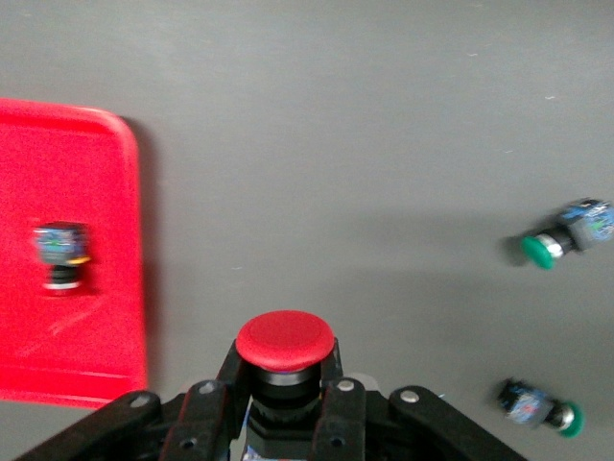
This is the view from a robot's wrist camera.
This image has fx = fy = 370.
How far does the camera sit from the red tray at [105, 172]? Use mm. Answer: 371 mm
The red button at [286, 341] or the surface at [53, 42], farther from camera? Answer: the surface at [53, 42]
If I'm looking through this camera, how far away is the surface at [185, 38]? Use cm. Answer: 34 cm
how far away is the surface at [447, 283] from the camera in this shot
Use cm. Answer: 40 cm
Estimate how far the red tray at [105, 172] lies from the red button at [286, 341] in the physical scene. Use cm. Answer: 32 cm
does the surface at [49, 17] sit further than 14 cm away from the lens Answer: yep
